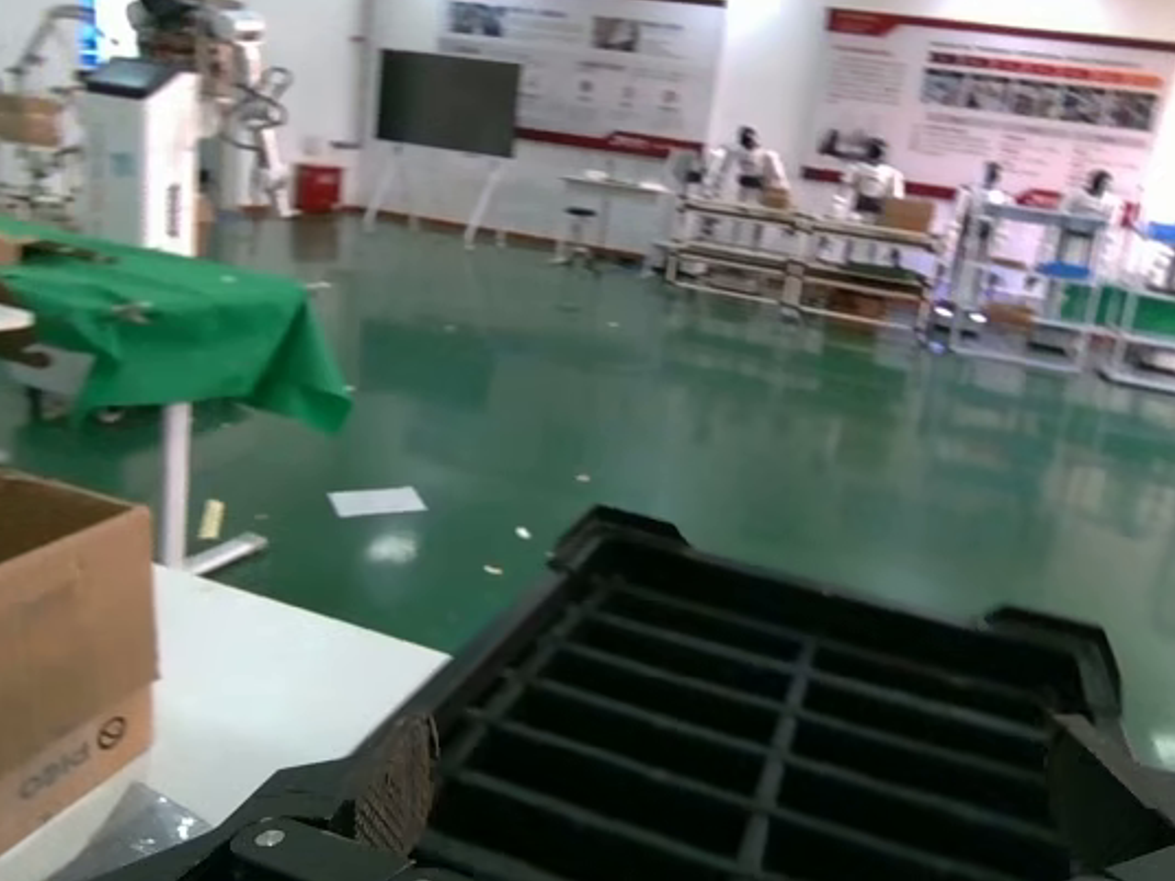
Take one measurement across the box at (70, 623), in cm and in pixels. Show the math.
Physical size ≈ 18.0 cm
Endpoints: (70, 489), (70, 805)
Size in the image = 805 − 489 = 316 px
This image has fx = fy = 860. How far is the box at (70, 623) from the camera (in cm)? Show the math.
Distance = focal length × physical size ÷ size in the image = 860 × 18.0 ÷ 316 = 49.0 cm
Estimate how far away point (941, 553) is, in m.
2.85
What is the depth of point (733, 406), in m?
4.16
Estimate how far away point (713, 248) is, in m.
6.35
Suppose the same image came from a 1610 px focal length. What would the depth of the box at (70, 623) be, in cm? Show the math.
Distance = focal length × physical size ÷ size in the image = 1610 × 18.0 ÷ 316 = 91.7 cm
